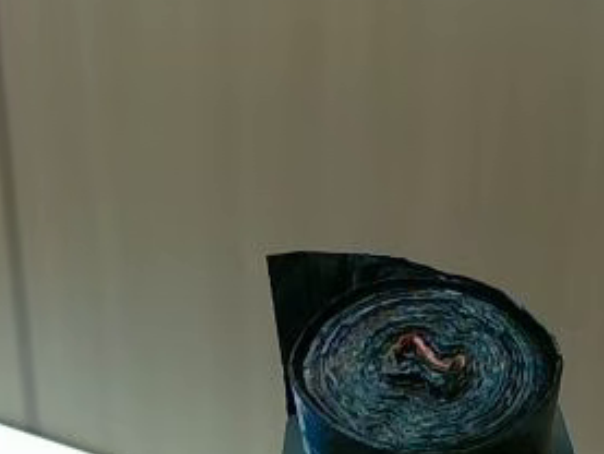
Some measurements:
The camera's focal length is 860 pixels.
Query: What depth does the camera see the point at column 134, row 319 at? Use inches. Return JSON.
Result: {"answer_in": 26.5}
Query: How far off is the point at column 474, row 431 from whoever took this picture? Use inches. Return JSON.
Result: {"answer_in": 4.8}
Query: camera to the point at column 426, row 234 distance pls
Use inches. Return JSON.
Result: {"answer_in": 20.8}
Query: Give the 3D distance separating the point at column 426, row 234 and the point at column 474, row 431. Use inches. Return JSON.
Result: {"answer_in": 16.2}
